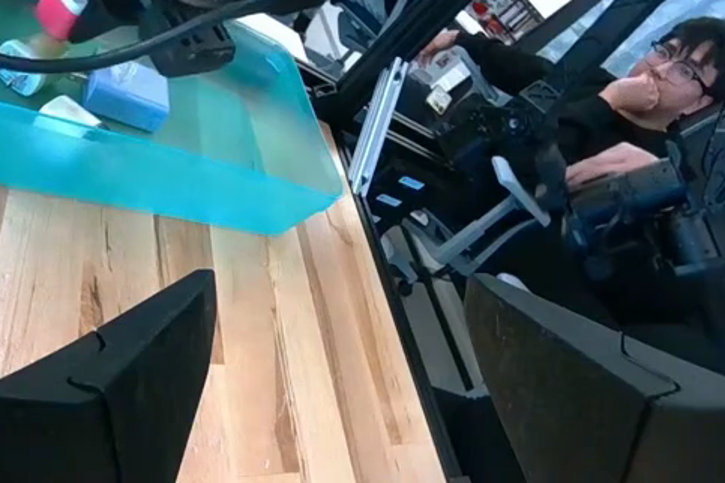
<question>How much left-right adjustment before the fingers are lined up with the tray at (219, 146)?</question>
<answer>Close to 7.9 centimeters left.</answer>
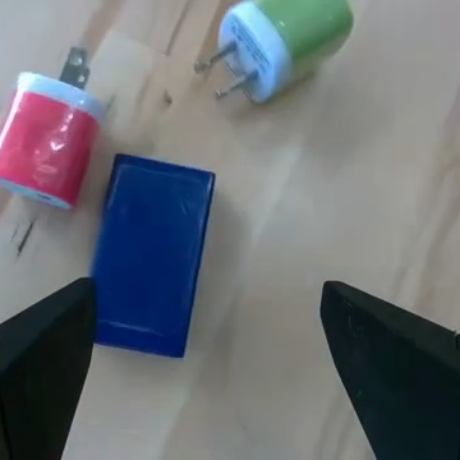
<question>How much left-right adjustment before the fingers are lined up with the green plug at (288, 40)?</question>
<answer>Close to 2.6 centimeters right.</answer>
